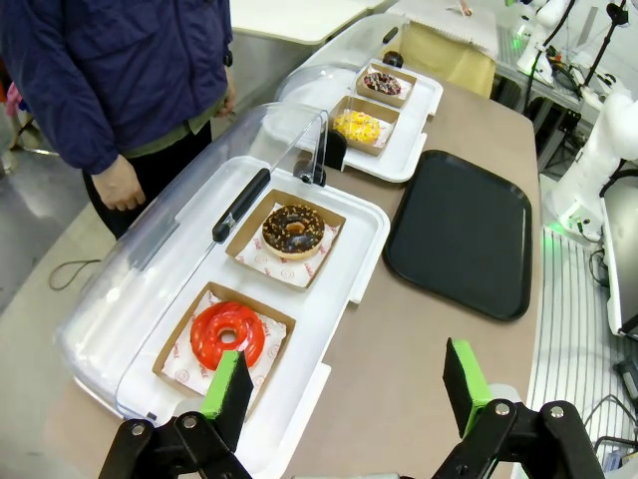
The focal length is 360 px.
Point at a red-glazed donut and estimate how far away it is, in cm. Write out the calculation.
Location: (224, 316)
Endpoints: (190, 338), (264, 331)
Size in pixels = √((264 − 190)² + (338 − 331)²) = 74 px
Physical size ≈ 9.2 cm
Distance = focal length × physical size / size in pixels = 360 × 9.2 / 74 = 44.8 cm
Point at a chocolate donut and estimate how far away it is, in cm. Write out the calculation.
Location: (293, 229)
Endpoints: (262, 232), (323, 232)
Size in pixels = 323 − 262 = 61 px
Physical size ≈ 9.1 cm
Distance = focal length × physical size / size in pixels = 360 × 9.1 / 61 = 53.7 cm
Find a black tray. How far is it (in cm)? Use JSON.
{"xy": [460, 241], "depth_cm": 59.6}
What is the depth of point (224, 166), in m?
0.600
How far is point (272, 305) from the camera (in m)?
0.484
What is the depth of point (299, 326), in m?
0.472
